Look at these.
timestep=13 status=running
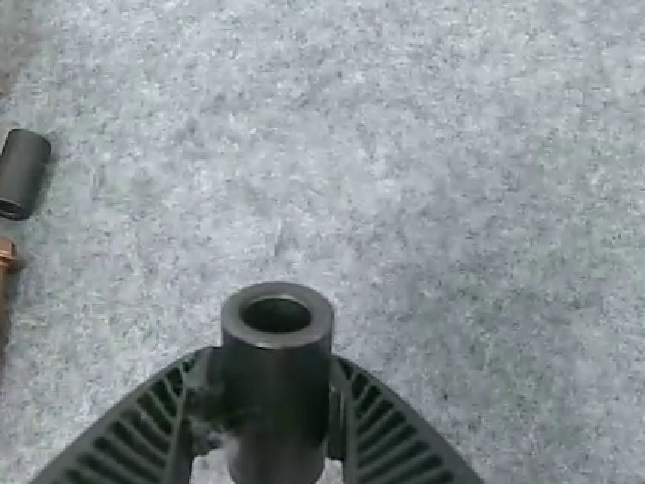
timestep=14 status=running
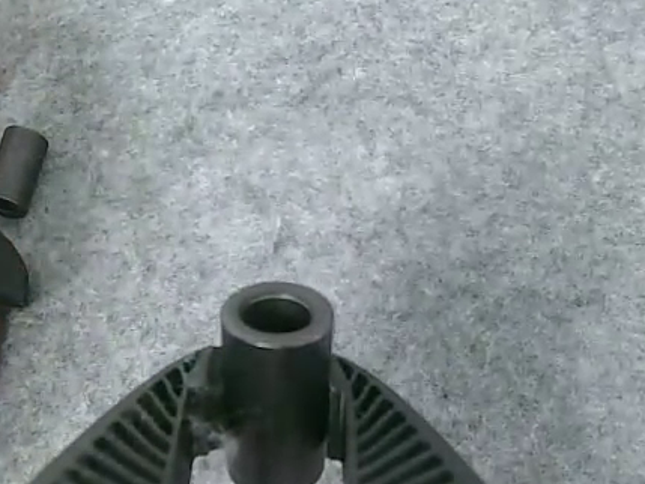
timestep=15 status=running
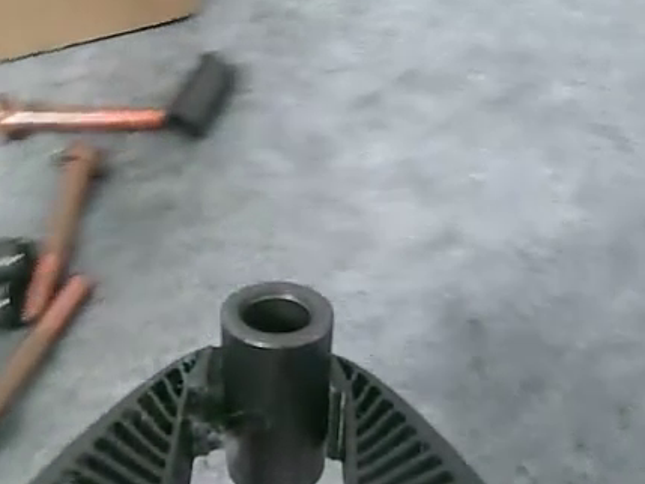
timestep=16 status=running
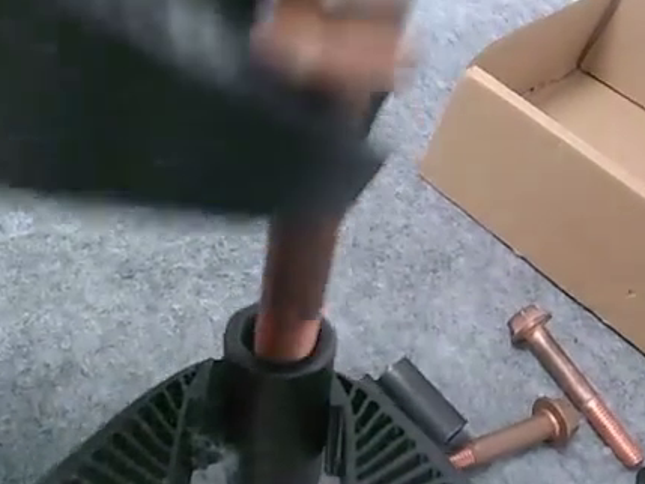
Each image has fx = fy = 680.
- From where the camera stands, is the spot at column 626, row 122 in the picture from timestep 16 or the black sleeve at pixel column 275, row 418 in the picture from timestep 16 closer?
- The black sleeve at pixel column 275, row 418 in the picture from timestep 16.
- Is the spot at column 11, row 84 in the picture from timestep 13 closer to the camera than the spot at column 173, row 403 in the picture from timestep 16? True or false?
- False.
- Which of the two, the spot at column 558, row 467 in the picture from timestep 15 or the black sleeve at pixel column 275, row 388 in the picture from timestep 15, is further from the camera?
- The spot at column 558, row 467 in the picture from timestep 15.
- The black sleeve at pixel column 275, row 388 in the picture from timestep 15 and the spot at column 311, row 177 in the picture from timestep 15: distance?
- 174 mm.
